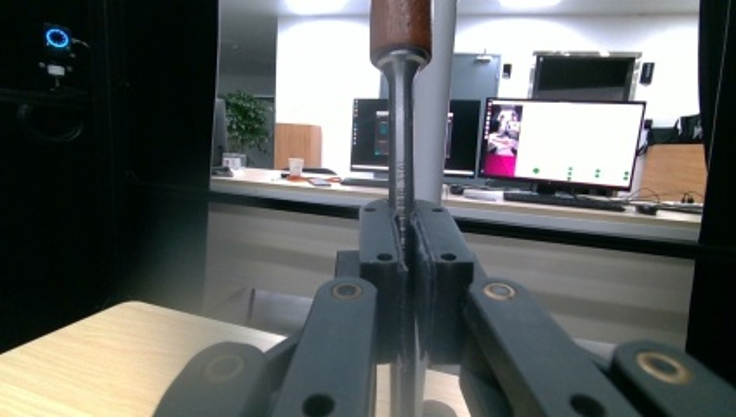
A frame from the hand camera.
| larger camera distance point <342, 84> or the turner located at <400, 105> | Point <342, 84> |
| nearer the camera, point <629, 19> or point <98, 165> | Point <98, 165> |
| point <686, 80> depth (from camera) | 359 cm |
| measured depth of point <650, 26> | 363 cm |
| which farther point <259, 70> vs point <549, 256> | Point <259, 70> |
